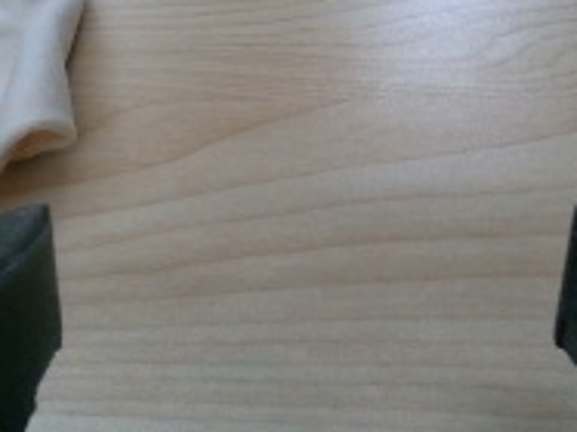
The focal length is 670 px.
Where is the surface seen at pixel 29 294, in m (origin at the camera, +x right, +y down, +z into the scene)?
(-0.033, 0.010, 0.083)

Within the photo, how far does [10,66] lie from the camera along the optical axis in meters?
0.173

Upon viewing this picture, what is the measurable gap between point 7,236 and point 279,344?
61 mm

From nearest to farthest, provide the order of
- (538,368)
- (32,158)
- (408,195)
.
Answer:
(538,368) → (408,195) → (32,158)

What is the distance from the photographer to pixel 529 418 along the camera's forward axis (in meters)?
0.117

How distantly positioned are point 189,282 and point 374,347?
0.041 m

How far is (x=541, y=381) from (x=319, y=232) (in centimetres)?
5.2

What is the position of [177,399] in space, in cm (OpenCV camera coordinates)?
(-2.1, 3.4, 12.5)

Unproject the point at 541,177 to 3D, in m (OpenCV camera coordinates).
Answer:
(0.055, -0.008, 0.148)

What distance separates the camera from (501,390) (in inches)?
4.74

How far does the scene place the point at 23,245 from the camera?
0.273 feet

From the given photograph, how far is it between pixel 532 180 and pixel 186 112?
0.086 metres

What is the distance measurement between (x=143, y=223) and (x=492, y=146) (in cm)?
8.2

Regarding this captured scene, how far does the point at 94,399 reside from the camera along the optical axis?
127mm

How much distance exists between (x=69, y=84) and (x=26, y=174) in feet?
0.112

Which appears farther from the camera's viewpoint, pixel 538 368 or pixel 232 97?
pixel 232 97

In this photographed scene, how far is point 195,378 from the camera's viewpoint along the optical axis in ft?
0.418

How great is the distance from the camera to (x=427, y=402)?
0.121 m

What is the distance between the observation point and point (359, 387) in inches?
4.86

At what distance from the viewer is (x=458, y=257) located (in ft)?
0.452

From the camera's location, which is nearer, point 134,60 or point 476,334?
point 476,334

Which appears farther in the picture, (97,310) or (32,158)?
(32,158)

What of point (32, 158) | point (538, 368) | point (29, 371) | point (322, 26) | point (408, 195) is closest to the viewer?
point (29, 371)
